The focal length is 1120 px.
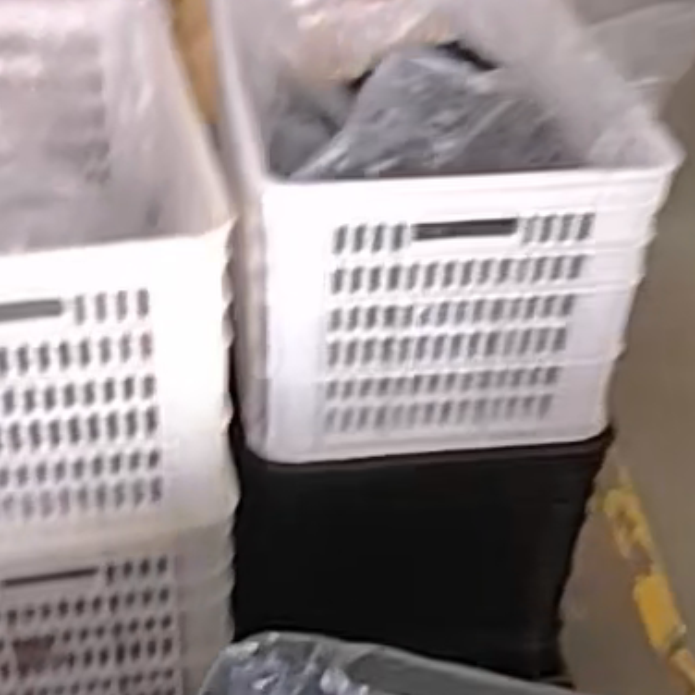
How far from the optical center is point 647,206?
3.115 feet

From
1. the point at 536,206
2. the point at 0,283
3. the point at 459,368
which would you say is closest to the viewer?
the point at 0,283

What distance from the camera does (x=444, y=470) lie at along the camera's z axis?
1.10 meters

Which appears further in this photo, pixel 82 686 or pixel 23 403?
pixel 82 686

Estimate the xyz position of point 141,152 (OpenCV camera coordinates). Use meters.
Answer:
(-0.225, -0.212, 1.215)

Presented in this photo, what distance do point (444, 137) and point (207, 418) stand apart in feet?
1.03

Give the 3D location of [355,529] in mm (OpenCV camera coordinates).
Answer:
(7, 180, 1111)

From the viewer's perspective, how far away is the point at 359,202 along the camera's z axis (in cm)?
91.3

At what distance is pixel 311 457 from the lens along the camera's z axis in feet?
3.51

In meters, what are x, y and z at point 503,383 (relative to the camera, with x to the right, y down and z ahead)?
(0.143, 0.034, 1.056)

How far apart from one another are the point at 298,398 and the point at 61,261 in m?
0.29

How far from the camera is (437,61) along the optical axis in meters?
0.98

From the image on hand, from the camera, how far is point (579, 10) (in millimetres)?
1195

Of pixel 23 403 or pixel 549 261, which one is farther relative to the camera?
pixel 549 261

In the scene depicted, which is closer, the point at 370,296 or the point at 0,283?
the point at 0,283

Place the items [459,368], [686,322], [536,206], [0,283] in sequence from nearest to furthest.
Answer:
[0,283], [536,206], [459,368], [686,322]

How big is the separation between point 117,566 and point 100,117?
1.724ft

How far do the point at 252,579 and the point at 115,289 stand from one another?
0.39 m

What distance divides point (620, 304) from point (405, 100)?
25.9 cm

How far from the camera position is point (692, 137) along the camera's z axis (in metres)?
2.79

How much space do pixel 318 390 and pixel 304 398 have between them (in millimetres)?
15

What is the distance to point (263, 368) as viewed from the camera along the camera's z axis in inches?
39.29

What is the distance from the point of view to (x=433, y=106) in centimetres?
96.5
